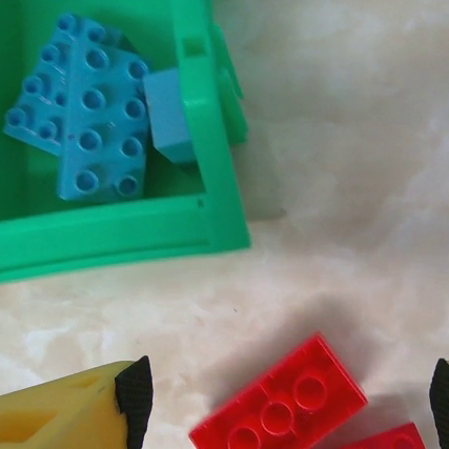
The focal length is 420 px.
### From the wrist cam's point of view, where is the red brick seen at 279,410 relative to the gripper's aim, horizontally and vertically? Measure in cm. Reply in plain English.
The sideways and vertical offset from the gripper's axis to the red brick seen at 279,410 is 0.4 centimeters to the left and 6.2 centimeters down.

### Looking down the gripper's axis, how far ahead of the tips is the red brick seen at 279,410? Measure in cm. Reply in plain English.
The axial distance from the jaws to the red brick seen at 279,410 is 4.4 centimeters.

